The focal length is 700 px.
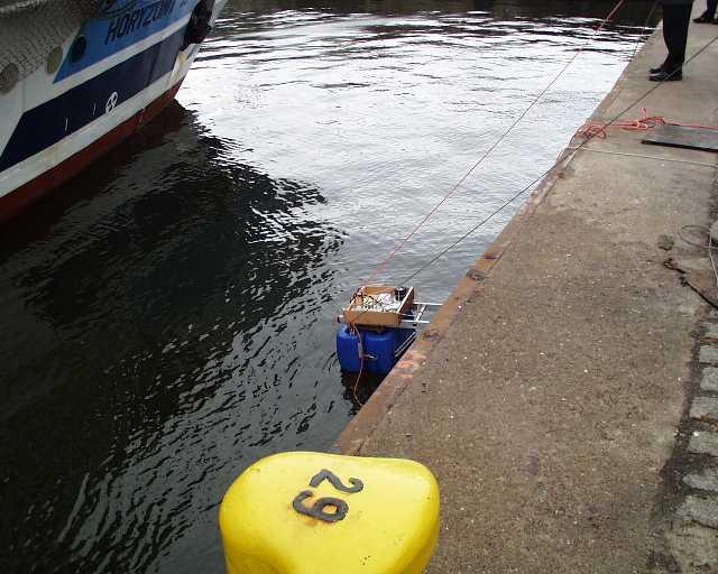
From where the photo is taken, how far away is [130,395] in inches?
203

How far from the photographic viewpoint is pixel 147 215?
26.5ft

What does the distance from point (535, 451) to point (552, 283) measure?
160cm

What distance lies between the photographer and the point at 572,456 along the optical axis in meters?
3.07

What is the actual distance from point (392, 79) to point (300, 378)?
9.51 meters

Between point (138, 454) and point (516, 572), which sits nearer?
point (516, 572)

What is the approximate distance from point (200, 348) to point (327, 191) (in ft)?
11.7

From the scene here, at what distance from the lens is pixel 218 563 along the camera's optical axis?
3756 millimetres

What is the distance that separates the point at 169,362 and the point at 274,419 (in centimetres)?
116

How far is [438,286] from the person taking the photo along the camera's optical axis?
642 centimetres

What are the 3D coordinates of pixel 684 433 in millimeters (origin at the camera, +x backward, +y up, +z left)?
(-3156, -660, -1469)

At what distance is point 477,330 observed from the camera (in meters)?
4.00

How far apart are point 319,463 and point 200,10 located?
11145 mm

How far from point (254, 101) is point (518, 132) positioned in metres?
4.73

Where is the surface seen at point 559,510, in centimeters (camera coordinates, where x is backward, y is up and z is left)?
(-280, -90, -80)

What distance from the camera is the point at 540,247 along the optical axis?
4.89 meters

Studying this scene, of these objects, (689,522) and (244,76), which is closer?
(689,522)

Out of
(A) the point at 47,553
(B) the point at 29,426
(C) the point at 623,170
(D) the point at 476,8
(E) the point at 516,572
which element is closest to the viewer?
(E) the point at 516,572

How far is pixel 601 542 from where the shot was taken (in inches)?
104

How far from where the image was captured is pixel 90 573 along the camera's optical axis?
3764 mm

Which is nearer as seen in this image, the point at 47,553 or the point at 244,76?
the point at 47,553

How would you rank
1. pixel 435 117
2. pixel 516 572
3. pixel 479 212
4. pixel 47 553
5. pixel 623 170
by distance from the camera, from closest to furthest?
pixel 516 572 < pixel 47 553 < pixel 623 170 < pixel 479 212 < pixel 435 117

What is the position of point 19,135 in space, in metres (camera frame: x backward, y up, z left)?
(-7.50, 1.63, 3.63)
